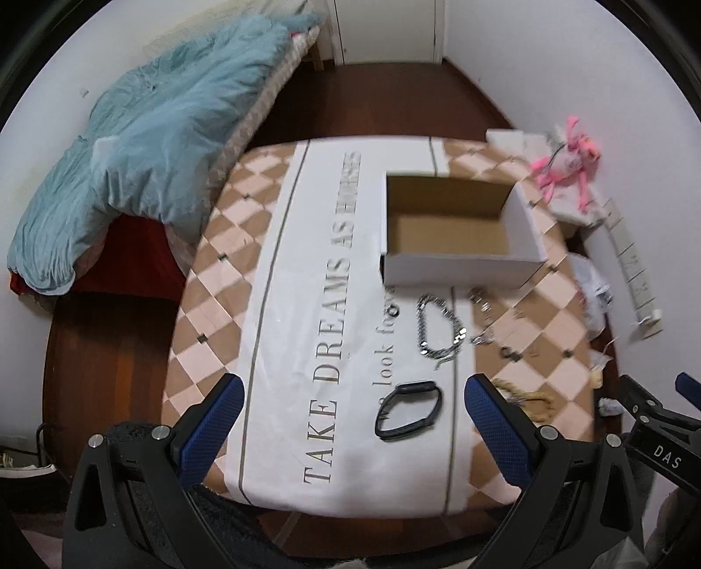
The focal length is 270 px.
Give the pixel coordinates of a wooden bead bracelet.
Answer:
(526,396)

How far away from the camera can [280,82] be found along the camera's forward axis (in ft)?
2.389

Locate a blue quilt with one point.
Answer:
(145, 145)

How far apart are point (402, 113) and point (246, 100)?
40.49 inches

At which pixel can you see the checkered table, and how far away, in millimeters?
(210, 307), 327 millimeters

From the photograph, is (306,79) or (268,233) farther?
(306,79)

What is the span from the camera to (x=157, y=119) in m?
0.329

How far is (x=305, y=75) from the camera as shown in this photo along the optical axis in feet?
5.298

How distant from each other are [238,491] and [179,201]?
0.436m

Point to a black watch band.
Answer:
(410,409)

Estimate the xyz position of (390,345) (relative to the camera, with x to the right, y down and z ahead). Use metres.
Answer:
(0.042, 0.052, 0.287)

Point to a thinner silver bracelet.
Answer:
[482,315]

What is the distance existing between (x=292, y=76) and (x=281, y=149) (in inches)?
78.63

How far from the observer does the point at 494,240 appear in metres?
0.323

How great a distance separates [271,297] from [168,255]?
325 millimetres

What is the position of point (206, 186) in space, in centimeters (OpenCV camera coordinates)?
(-28.6, -21.8, 44.1)

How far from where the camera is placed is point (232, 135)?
0.513 m

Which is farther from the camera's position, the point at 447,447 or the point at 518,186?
the point at 518,186

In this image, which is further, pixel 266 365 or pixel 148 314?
pixel 148 314

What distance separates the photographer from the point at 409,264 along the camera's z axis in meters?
0.261

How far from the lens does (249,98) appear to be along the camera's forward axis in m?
0.533

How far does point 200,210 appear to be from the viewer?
0.409 meters

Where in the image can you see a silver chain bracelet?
(440, 326)
